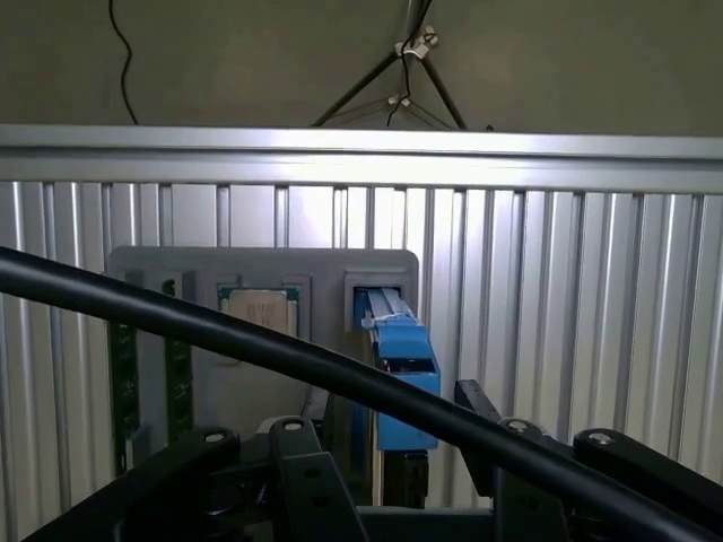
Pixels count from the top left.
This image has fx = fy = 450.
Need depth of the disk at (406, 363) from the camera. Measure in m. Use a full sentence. Measured from the camera, the disk at (406, 363) is 0.143 m away.
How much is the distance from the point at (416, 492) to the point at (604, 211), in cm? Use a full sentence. The distance from the point at (416, 492) to the point at (604, 211) is 24.1 cm.
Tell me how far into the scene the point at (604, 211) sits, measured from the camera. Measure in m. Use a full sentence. Measured from the camera, the point at (604, 211) is 0.301 m away.
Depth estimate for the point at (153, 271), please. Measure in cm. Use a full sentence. The distance from the camera to the point at (153, 271) is 29.4 cm.
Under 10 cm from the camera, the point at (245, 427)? nope
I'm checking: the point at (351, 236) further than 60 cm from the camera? nope
